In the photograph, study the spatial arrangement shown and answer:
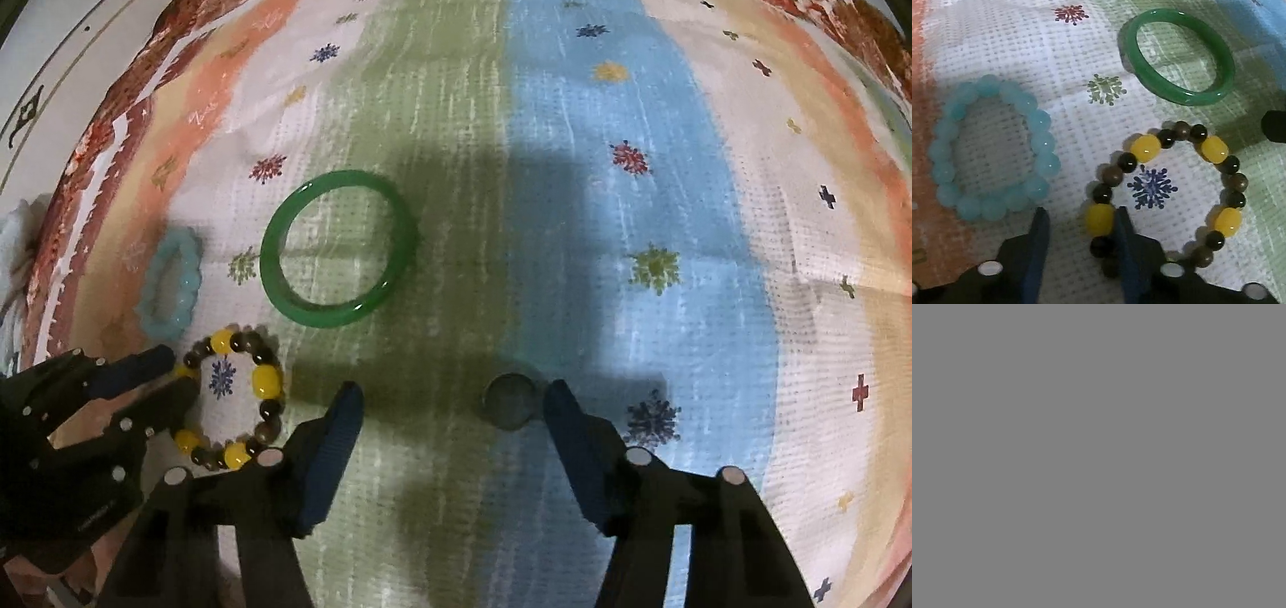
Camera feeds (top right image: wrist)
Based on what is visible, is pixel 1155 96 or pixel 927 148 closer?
pixel 927 148

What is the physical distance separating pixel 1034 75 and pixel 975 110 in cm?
3.6

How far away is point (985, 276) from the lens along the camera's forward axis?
0.07 meters

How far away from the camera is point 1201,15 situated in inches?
7.33

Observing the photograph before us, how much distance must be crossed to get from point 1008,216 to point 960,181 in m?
0.03

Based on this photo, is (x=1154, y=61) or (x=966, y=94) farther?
(x=1154, y=61)

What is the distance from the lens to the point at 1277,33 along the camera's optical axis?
19.7 cm

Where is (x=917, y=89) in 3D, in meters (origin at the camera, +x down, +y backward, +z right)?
(-0.034, -0.128, -0.098)

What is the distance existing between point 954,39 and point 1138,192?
0.14 metres

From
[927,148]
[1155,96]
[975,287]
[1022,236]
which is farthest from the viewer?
[1155,96]

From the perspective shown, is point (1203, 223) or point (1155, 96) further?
point (1155, 96)

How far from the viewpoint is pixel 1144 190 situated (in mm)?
129

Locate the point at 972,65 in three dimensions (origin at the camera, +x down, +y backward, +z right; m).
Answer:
(-0.047, -0.138, -0.069)

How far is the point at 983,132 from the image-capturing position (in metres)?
0.13

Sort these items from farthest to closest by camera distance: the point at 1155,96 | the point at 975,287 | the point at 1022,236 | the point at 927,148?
the point at 1155,96 → the point at 927,148 → the point at 1022,236 → the point at 975,287

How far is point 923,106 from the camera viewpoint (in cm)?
12.5

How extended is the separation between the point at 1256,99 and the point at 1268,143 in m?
0.03

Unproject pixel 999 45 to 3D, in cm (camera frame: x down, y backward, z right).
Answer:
(-6.1, -14.6, -5.6)

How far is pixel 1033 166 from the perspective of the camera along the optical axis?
125 millimetres

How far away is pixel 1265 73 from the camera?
174 millimetres

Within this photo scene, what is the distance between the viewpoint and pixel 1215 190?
134mm

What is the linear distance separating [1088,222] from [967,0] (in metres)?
0.16

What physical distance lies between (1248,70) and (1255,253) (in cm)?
12.1
